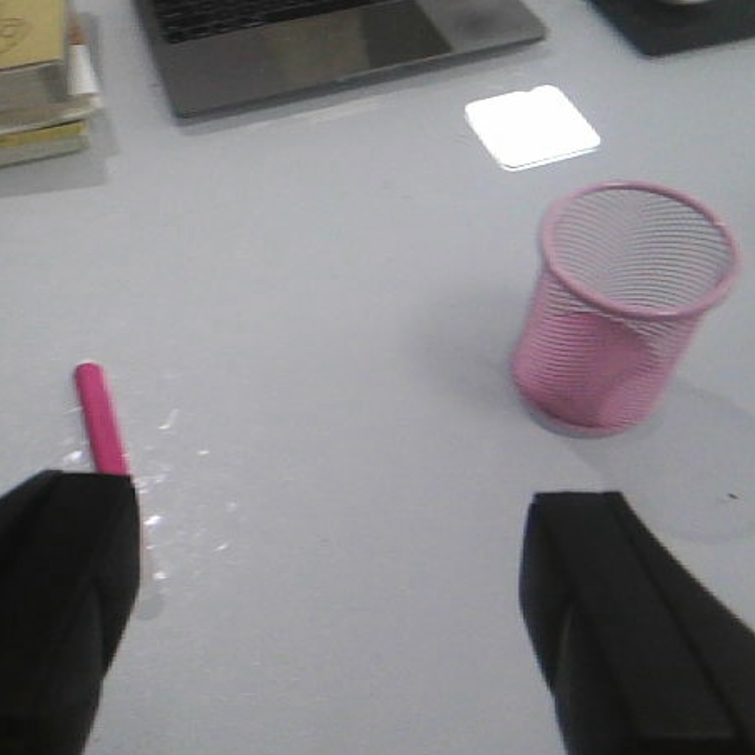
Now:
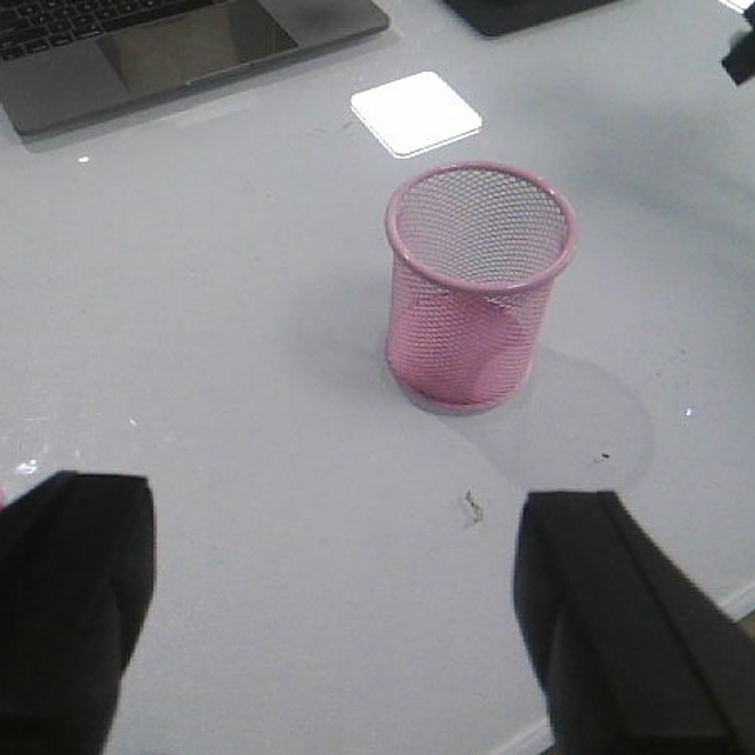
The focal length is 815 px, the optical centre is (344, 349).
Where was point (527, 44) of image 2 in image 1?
[687, 65]
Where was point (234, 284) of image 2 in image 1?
[364, 280]
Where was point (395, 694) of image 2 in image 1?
[491, 708]
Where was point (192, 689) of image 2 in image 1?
[291, 670]
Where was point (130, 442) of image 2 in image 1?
[252, 422]
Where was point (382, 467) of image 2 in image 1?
[497, 480]
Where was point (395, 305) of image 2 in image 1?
[530, 319]
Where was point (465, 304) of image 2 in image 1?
[607, 325]
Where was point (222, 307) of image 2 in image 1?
[351, 302]
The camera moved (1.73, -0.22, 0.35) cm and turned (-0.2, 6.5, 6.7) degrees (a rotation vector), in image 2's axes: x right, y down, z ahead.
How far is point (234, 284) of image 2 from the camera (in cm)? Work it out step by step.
In image 1: (364, 280)
Lens distortion: small
Without the rotation = (364, 280) rotated by (0.2, -6.5, -6.7) degrees = (263, 280)
Parallax in x = 263 - 234 = 29 px
Pixels from centre = 263 - 344 = -81 px
Depth = (focal length * move right - pixels from centre * move ahead) / parallax = (815 * 1.73 - (-81) * 0.35) / 29 = (1409.95 - (-28.35)) / 29 = 1438.3 / 29 = 49.6 cm
